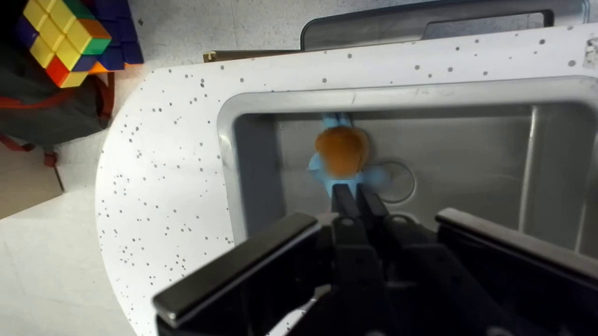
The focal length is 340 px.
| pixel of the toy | column 340, row 151 |
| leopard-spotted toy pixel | no leopard-spotted toy in view |
